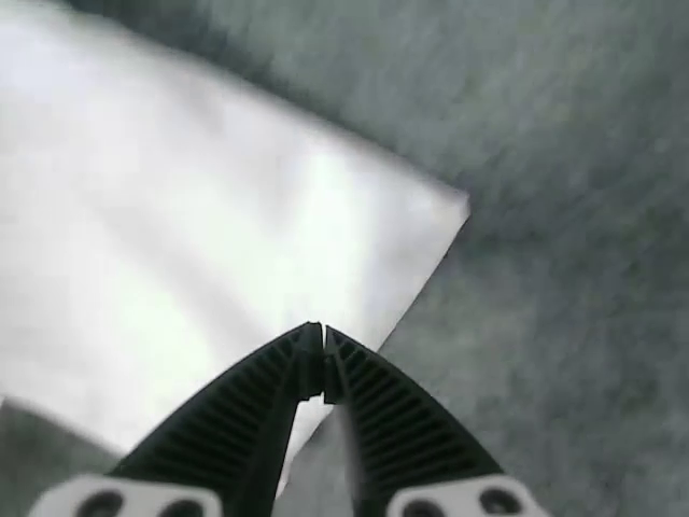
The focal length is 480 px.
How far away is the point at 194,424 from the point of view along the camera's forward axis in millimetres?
91

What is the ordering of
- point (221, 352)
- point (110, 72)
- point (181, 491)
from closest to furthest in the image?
1. point (181, 491)
2. point (110, 72)
3. point (221, 352)

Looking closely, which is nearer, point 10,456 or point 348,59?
point 348,59

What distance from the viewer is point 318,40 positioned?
0.16 meters

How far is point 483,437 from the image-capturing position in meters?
0.20

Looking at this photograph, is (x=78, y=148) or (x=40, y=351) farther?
(x=40, y=351)

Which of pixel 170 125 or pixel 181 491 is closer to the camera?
pixel 181 491

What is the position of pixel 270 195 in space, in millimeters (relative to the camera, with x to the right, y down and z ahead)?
(-29, -22, 168)

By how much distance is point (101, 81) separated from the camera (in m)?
0.16

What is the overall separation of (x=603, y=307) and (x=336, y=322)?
0.10 metres

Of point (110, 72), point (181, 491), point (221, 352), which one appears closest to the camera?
point (181, 491)

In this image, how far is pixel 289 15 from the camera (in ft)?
0.51

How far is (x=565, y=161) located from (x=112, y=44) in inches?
6.06

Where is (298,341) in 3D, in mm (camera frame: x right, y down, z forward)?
(-14, 21, 123)

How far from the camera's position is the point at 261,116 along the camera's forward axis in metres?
0.16

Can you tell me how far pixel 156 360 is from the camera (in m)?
0.19

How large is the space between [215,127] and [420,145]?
69mm

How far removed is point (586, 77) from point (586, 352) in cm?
10.1

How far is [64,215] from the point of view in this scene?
0.17m

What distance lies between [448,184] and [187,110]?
91mm

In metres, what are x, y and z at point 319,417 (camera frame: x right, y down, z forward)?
(-0.014, 0.063, 0.193)

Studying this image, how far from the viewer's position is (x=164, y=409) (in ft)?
0.64
